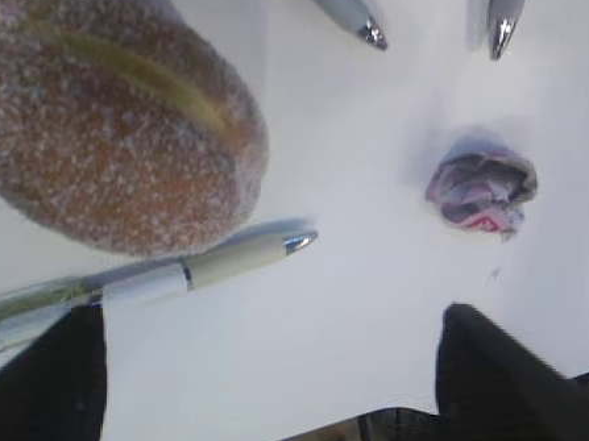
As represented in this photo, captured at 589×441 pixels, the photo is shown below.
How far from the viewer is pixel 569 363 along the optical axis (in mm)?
402

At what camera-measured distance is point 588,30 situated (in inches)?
10.61

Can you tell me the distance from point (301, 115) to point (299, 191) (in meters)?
0.032

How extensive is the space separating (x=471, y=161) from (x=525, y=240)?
0.255ft

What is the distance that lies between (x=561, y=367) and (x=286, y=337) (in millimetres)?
200

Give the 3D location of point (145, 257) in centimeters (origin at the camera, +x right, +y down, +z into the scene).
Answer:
(-3.9, 1.0, 16.9)

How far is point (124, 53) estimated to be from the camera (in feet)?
0.455

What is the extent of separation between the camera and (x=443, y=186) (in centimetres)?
27.4

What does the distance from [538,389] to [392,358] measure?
0.788ft

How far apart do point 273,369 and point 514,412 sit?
0.209m

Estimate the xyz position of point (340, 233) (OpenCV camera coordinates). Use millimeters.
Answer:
(19, 5, 269)

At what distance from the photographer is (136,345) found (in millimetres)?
253

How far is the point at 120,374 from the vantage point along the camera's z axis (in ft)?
0.845

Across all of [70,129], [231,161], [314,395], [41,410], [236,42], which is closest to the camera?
[41,410]

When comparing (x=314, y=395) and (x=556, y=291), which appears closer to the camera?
(x=314, y=395)

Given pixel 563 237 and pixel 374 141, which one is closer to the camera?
pixel 374 141

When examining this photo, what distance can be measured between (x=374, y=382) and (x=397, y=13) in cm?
18.5

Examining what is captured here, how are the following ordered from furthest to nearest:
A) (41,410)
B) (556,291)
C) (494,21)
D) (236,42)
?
1. (556,291)
2. (494,21)
3. (236,42)
4. (41,410)

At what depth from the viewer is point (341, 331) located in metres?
0.301

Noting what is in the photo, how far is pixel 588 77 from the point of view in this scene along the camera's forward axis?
0.284 meters

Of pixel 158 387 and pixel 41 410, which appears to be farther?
pixel 158 387

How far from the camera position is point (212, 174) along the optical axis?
0.161 meters

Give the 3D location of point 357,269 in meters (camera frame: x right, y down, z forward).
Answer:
(0.027, 0.021, 0.284)
